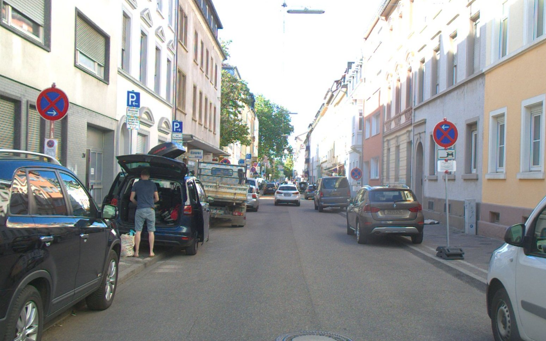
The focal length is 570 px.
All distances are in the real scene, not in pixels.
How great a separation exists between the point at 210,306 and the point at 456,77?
16.3 m

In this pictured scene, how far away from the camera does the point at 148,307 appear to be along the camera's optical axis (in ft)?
23.5

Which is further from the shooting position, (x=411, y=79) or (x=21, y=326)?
(x=411, y=79)

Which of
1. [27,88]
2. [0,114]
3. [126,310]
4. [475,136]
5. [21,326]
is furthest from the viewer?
[475,136]

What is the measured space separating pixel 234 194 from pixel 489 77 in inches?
348

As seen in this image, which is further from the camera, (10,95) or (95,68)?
(95,68)

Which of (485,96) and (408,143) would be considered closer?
(485,96)

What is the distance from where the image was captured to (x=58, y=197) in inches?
209

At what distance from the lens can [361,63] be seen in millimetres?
45712

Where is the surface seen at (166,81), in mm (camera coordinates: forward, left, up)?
(27832, 5146, 4101)

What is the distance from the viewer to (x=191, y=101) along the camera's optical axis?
1389 inches

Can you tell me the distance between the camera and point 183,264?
1098 centimetres

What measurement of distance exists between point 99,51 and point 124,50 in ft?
10.8

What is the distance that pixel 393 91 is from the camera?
3242 centimetres

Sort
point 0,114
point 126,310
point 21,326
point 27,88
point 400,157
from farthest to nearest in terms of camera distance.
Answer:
point 400,157 > point 27,88 > point 0,114 > point 126,310 > point 21,326

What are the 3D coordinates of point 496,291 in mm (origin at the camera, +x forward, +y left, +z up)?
(5825, -2327, -1200)

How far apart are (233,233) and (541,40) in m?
10.0

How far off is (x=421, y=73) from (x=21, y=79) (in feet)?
60.6

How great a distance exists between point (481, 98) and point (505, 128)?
231cm

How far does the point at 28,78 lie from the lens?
1286 cm

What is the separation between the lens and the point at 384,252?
44.6ft

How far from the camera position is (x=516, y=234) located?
4781 millimetres

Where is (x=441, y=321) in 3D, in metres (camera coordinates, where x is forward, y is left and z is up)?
(6.72, -2.02, -1.73)
